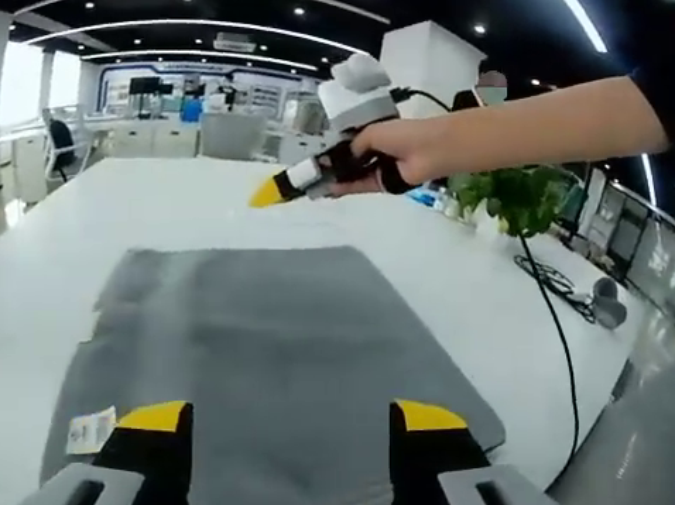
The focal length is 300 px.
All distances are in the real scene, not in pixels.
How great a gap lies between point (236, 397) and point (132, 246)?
0.291 meters

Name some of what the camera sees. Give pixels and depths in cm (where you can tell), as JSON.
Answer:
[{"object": "black cable", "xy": [566, 350]}, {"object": "grey towel", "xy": [271, 350], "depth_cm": 26.0}, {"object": "white table", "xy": [3, 308]}, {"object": "potted plant", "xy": [518, 195], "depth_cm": 73.2}, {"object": "small white label", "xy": [91, 430], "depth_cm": 12.6}]

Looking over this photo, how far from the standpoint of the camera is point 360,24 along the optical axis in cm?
368.3

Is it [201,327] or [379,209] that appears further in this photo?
[379,209]

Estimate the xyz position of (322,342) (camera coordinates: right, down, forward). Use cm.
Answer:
(-1.4, 8.8, 28.8)

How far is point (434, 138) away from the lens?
0.232 m

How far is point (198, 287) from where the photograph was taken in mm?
316

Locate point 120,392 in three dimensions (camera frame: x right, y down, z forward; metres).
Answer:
(-0.163, 0.106, 0.166)

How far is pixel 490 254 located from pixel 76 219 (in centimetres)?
94.1

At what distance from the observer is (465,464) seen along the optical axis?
6.4 cm

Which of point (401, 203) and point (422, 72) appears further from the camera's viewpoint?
point (422, 72)

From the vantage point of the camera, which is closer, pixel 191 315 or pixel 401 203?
pixel 191 315

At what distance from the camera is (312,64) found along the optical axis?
18.201 feet

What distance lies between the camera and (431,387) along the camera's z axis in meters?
0.263

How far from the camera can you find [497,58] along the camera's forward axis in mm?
3121

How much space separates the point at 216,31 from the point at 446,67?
4396mm

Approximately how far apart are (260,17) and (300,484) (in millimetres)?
5614

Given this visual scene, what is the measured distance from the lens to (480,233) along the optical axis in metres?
0.912
